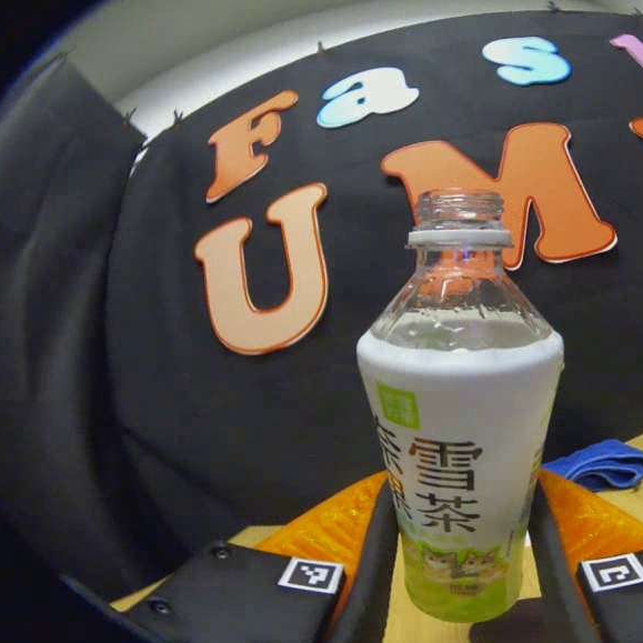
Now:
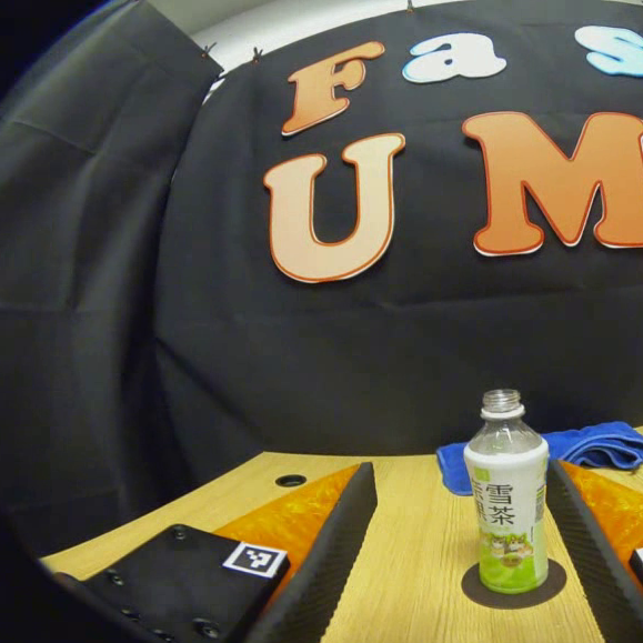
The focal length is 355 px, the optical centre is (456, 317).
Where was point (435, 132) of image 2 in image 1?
[356, 176]
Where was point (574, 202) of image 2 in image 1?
[509, 223]
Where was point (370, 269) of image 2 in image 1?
[312, 330]
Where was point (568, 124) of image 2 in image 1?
[488, 144]
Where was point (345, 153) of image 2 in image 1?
[269, 213]
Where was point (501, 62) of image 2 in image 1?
[413, 92]
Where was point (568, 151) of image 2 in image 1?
[492, 171]
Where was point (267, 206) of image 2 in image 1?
[201, 279]
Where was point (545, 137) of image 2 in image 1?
[467, 161]
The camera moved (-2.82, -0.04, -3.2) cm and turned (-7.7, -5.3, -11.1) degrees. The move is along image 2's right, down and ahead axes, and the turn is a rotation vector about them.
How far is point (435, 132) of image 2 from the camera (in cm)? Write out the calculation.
Match in image 1: (356, 176)
Lens distortion: too large to triangulate
Depth by eye ≈ 58.2 cm
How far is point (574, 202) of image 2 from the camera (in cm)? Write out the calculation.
Match in image 1: (509, 223)
Lens distortion: too large to triangulate
Depth by eye ≈ 54.4 cm
